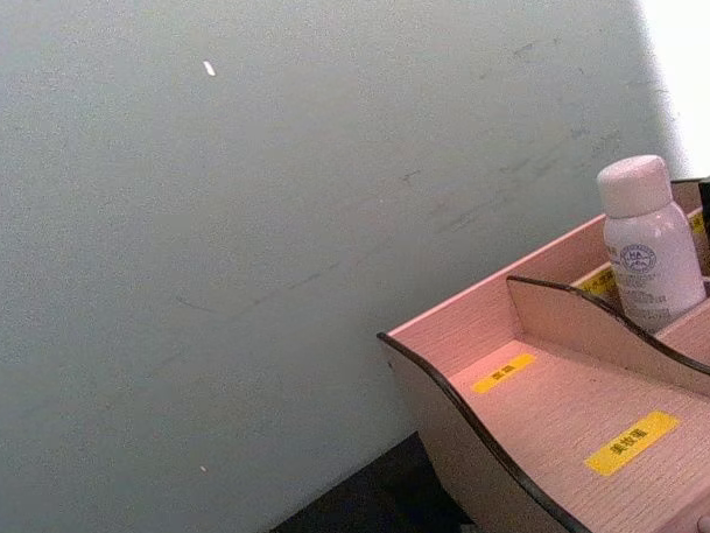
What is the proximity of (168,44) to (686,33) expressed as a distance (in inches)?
20.37

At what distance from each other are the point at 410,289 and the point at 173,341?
22.1 centimetres

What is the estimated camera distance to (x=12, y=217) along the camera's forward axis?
335 mm

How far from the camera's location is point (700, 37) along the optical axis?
0.49 metres

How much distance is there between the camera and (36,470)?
37.2cm

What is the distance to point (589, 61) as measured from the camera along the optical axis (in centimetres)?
46.9

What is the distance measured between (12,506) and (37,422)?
73 mm

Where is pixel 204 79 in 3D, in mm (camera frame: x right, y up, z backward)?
(-117, 145, -355)

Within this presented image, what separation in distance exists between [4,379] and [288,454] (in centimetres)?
24.2

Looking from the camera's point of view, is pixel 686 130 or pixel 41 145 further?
pixel 686 130

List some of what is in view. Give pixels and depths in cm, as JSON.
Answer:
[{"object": "bottle", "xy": [649, 246], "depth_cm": 31.6}]

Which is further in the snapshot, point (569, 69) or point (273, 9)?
point (569, 69)

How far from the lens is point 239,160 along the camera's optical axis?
0.38 metres

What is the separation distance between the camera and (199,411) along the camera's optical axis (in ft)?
1.32

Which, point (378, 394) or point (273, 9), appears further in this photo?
point (378, 394)

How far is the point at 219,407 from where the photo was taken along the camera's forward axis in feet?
1.34

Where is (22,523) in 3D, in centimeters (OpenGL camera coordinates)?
(-27.1, -21.0, -37.7)

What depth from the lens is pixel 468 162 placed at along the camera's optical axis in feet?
1.46
